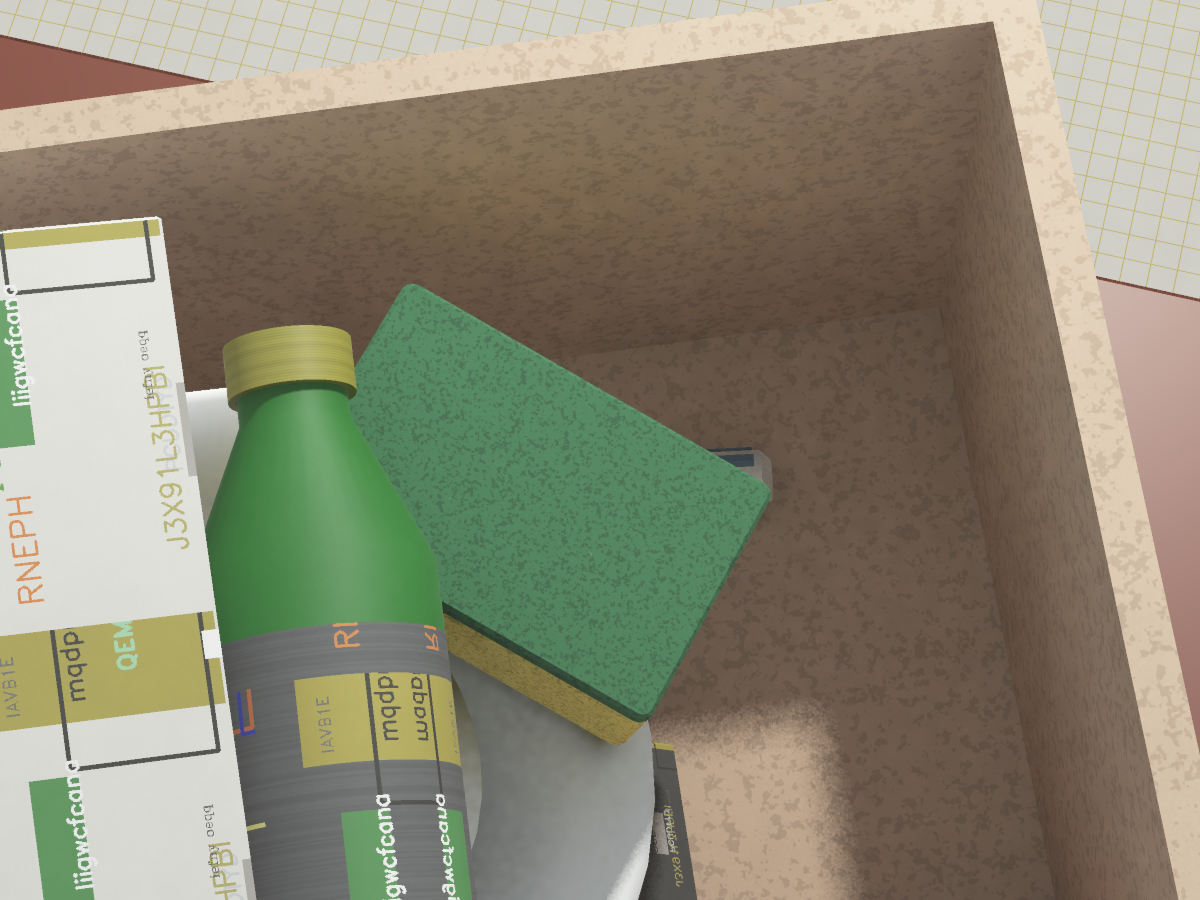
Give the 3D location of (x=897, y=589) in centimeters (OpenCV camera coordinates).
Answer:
(8.3, 3.9, 94.5)

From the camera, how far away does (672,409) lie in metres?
0.966

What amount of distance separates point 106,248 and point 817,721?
0.290m

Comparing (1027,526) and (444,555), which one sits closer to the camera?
(444,555)

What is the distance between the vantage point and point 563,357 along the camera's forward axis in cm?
97.2

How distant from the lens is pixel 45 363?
71.4cm

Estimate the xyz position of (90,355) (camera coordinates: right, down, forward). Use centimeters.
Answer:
(-10.7, -2.0, 71.7)

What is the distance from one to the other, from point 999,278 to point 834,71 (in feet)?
0.238

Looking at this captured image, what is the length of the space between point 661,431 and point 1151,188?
1.148 meters

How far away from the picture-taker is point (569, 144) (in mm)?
851

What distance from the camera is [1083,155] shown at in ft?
6.336

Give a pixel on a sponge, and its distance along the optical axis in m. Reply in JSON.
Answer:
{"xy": [550, 513], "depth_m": 0.813}

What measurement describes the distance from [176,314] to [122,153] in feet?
0.311

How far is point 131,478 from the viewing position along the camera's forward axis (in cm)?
71.2

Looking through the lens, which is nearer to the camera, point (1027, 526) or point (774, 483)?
point (1027, 526)

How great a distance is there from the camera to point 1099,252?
75.13 inches

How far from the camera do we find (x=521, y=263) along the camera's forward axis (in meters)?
0.911

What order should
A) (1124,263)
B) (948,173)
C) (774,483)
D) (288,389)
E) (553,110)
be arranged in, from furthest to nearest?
(1124,263) > (774,483) > (948,173) > (553,110) > (288,389)
